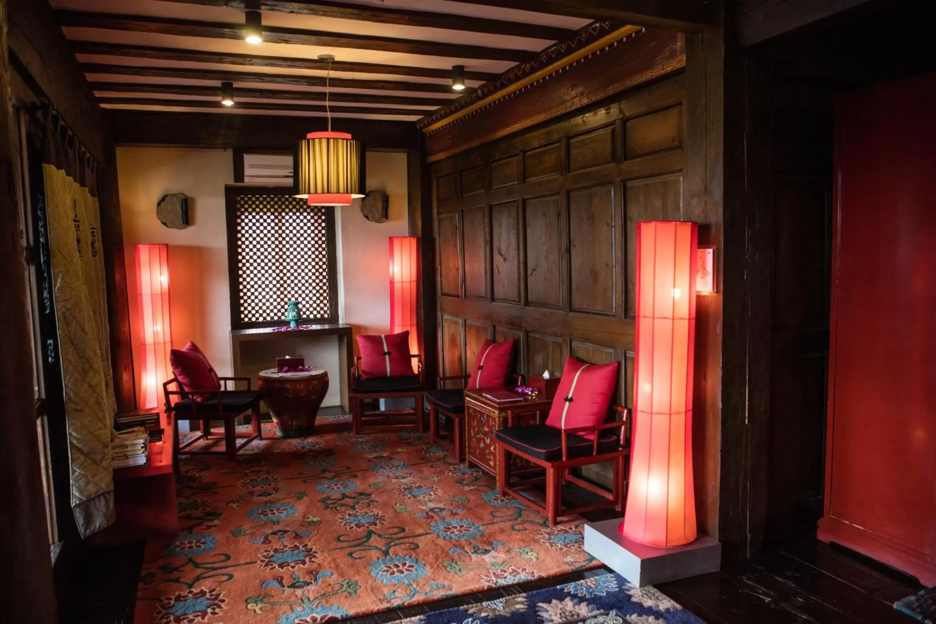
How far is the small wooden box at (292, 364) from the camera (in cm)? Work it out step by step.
Endpoints: (276, 364), (305, 363)
True span ≈ 26.5 cm
Apparent span = √((305 - 276)² + (364 - 363)²) = 29 px
Focal length ≈ 680 px
Depth = focal length × true span / apparent span = 680 × 26.5 / 29 = 621.4 cm
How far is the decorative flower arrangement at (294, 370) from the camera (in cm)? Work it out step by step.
Endpoints: (275, 369), (313, 368)
True span ≈ 34.2 cm
Apparent span = √((313 - 275)² + (369 - 368)²) = 38 px
Depth = focal length × true span / apparent span = 680 × 34.2 / 38 = 612.0 cm
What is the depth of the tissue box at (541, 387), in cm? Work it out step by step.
Endpoints: (527, 381), (559, 381)
True span ≈ 22.0 cm
Apparent span = 559 - 527 = 32 px
Depth = focal length × true span / apparent span = 680 × 22.0 / 32 = 467.5 cm
